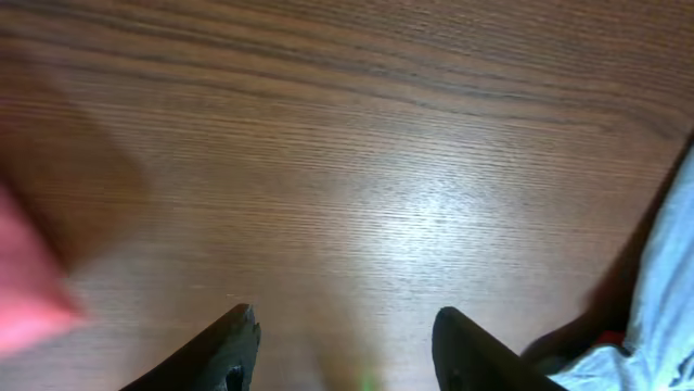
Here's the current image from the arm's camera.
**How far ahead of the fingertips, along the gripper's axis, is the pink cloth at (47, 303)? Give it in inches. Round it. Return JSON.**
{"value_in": 4}

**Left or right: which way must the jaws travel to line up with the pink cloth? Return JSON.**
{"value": "left"}

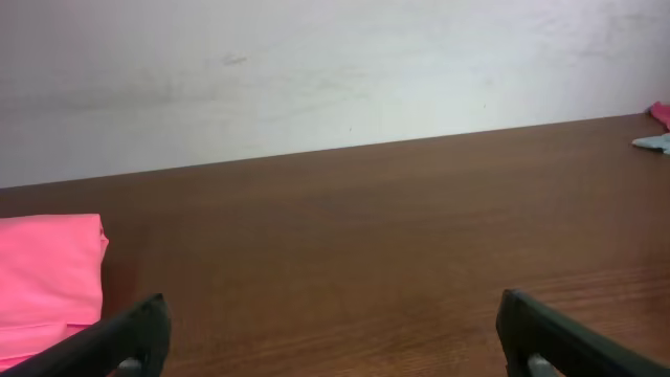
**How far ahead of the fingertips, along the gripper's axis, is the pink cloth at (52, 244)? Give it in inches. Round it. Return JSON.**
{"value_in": 8}

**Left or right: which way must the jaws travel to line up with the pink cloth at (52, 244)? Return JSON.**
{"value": "left"}

